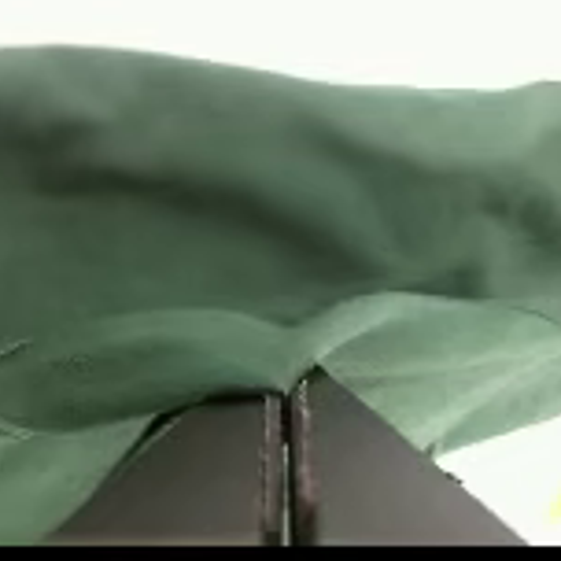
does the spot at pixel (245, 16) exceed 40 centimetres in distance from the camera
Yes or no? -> No.
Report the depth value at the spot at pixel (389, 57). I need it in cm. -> About 25.8 centimetres.
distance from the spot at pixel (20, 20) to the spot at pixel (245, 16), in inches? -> About 2.3 inches.
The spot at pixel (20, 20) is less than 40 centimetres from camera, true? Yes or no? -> Yes.
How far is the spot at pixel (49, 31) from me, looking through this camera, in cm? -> About 18.7 centimetres.
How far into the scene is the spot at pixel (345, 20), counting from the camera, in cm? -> About 24.1 centimetres.
